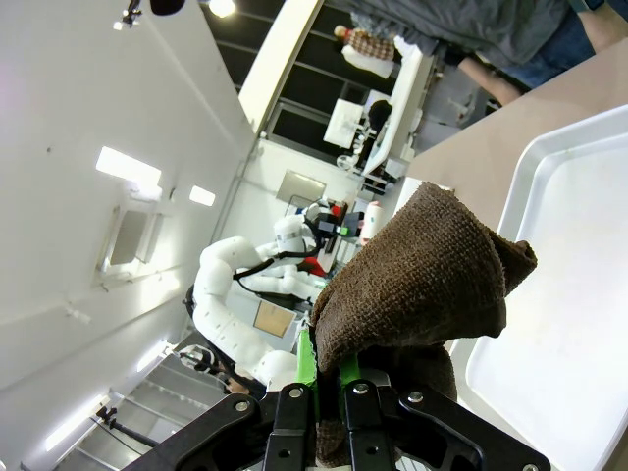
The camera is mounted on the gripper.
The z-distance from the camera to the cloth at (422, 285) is 0.10 meters.
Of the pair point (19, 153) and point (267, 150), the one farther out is point (267, 150).
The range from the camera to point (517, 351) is 0.35 meters.
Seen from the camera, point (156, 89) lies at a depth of 2.53 meters.
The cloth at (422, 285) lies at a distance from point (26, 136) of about 2.12 meters.
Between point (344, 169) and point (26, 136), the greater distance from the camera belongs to point (344, 169).
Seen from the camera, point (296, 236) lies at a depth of 1.29 meters.
